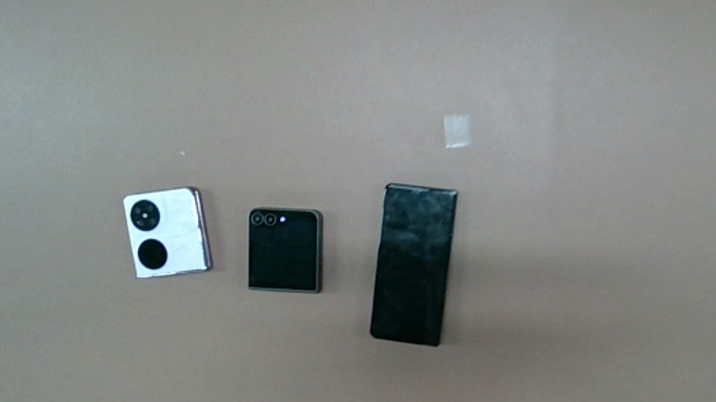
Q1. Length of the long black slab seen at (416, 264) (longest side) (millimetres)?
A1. about 158 millimetres

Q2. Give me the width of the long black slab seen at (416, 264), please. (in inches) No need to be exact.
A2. about 3 inches

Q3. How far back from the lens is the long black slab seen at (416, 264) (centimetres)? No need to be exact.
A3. about 52 centimetres

